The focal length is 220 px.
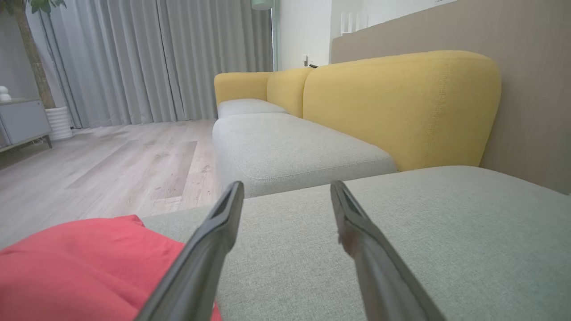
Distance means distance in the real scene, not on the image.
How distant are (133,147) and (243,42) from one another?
2216 mm

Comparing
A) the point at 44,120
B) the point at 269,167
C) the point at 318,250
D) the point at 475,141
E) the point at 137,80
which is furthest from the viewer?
the point at 137,80

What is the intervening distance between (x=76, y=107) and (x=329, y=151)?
378.9 centimetres

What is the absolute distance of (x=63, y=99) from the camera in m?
2.74

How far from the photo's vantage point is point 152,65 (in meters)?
2.98

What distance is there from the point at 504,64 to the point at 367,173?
61.2 centimetres

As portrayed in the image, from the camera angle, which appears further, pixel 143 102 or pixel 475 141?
pixel 143 102

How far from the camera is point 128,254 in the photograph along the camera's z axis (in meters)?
0.18

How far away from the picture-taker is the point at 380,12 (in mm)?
1537

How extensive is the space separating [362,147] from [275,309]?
678 mm

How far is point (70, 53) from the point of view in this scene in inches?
104.14

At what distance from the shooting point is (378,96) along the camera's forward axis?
34.25 inches

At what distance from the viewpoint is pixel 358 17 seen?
1690 mm

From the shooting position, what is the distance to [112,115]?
3.03m

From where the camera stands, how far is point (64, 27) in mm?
2541

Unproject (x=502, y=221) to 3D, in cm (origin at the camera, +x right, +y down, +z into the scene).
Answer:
(33.4, 7.9, 32.2)

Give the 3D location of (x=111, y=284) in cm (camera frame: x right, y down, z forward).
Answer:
(-11.0, 7.3, 13.4)

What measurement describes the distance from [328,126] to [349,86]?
0.957ft

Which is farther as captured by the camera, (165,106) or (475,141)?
(165,106)

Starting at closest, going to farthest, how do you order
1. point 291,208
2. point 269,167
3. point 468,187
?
point 291,208 → point 468,187 → point 269,167

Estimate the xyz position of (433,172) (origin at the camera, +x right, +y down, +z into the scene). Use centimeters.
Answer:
(36.6, 0.5, 53.2)

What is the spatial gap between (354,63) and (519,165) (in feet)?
2.57

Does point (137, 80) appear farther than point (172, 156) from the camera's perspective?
Yes
